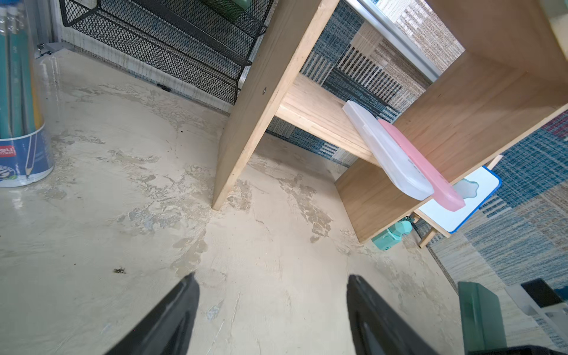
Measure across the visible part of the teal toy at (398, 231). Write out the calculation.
Actual size ≈ 10.1 cm
Edges: (377, 246), (410, 223)
Size in pixels = √((410 - 377)² + (246 - 223)²) = 40 px
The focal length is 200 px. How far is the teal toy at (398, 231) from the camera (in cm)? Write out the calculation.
Depth = focal length × actual size / size in pixels = 200 × 10.1 / 40 = 50.5 cm
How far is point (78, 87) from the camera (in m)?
0.38
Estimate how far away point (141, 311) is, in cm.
22.1
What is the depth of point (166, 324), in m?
0.07
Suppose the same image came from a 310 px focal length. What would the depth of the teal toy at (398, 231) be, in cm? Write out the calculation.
Depth = focal length × actual size / size in pixels = 310 × 10.1 / 40 = 78.3 cm
